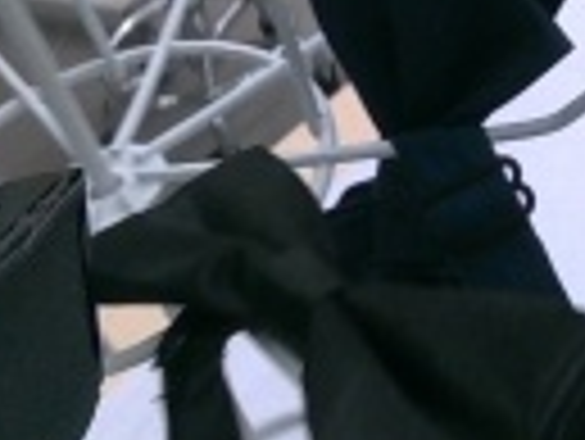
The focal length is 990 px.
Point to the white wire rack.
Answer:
(170, 165)

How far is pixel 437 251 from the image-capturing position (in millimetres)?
189

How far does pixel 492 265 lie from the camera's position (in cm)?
18.6

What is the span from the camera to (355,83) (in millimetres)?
196

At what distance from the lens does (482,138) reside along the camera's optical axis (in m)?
0.192

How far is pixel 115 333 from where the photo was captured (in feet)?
1.623

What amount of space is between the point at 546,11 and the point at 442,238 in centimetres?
4.7

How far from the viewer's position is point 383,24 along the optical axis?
18.5 cm

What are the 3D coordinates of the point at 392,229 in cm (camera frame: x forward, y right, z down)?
(19.8, 2.1, 0.2)

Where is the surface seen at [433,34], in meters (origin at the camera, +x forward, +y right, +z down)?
(0.182, 0.027, -0.035)

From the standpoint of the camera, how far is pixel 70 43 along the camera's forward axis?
6.272 feet

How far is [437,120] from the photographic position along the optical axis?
0.632 ft
